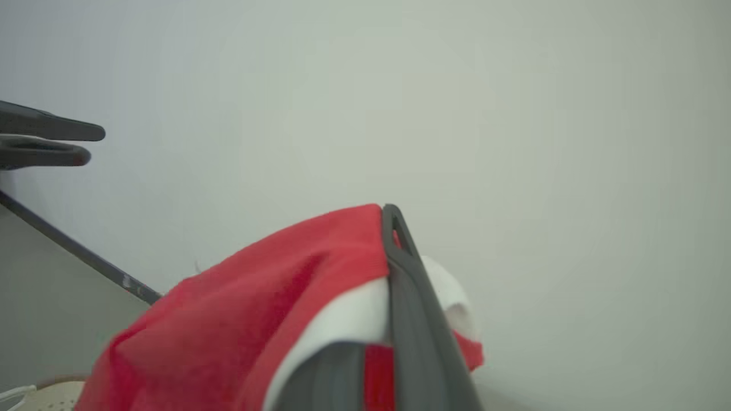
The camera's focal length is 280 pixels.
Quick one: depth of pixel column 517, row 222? 18.6 in
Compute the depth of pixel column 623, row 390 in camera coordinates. 18.9 in
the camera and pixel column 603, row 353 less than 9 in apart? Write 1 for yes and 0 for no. 0
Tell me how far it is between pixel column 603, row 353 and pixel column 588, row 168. 12.8 in
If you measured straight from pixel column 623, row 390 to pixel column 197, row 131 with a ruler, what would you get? 37.2 in
